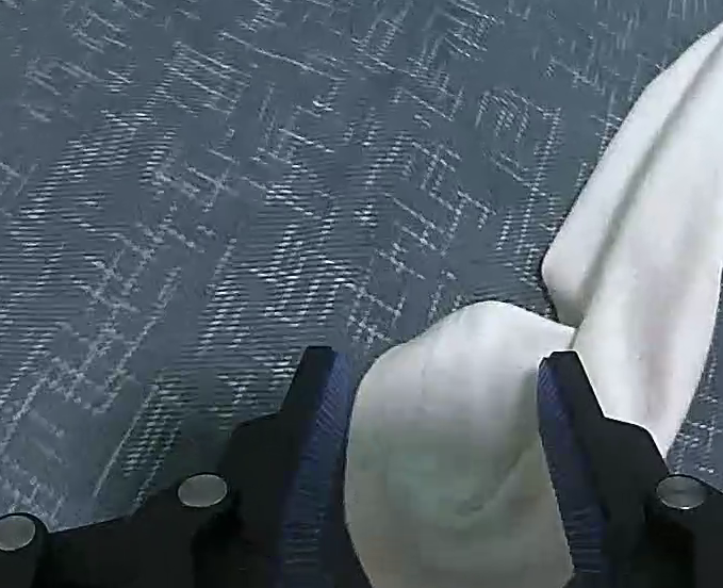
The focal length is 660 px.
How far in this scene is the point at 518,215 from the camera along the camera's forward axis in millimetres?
162

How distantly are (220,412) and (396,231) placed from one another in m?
0.059

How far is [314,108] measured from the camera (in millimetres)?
166

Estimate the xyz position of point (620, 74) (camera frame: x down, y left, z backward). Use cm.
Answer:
(-6.5, -7.7, -17.9)

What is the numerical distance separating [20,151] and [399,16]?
4.46 inches

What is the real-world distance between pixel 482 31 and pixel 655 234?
79 mm

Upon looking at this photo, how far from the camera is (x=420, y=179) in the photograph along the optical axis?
0.533 feet

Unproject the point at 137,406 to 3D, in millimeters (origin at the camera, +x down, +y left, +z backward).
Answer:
(26, 50, -141)

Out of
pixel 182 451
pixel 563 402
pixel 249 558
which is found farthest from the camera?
pixel 182 451

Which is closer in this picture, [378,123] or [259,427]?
[259,427]

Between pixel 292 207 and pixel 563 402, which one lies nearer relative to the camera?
pixel 563 402

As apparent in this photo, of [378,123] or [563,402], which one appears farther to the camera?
[378,123]

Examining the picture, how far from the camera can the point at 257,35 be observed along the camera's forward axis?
0.563 ft

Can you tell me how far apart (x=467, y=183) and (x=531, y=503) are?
0.080m

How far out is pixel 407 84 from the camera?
0.560 ft

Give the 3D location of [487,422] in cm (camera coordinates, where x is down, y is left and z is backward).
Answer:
(2.7, -2.6, -13.5)

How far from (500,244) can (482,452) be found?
5.3 cm

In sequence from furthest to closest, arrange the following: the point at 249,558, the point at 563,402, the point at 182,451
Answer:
1. the point at 182,451
2. the point at 563,402
3. the point at 249,558

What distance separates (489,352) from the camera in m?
0.138

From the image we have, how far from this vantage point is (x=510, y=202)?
0.534 ft

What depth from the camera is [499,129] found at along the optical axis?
169 mm

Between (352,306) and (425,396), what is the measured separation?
2.8 cm

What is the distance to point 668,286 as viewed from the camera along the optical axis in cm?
14.3
